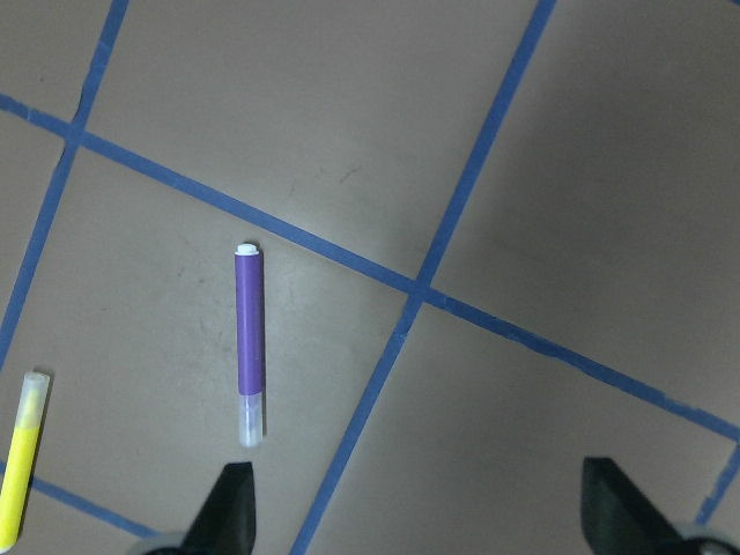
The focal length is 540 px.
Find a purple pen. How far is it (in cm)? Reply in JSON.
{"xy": [248, 257], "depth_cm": 33.9}
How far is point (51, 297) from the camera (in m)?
0.361
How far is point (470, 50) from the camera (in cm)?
32.7
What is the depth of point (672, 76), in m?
0.324
